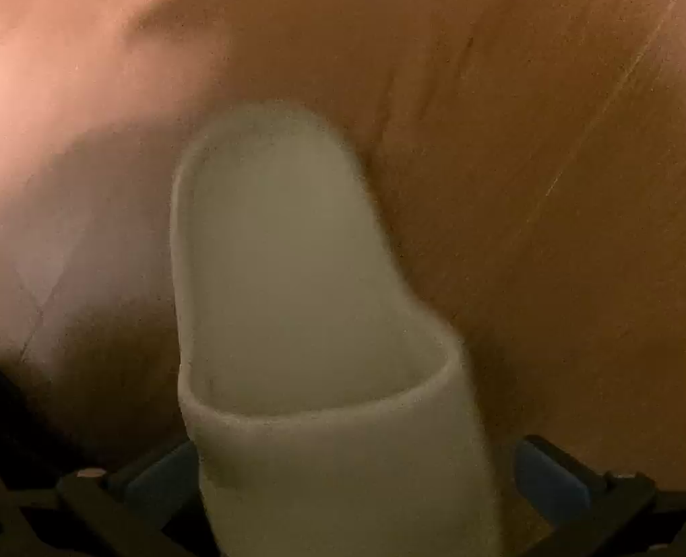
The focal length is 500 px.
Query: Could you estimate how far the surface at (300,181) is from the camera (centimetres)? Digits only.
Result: 20.9
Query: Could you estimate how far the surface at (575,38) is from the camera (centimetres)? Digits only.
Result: 19.8
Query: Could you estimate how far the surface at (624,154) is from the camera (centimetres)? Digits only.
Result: 18.5
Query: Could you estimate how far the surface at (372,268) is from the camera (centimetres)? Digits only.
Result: 19.6
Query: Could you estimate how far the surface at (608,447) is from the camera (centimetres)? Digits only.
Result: 16.8
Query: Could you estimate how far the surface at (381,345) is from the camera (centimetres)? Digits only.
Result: 18.2
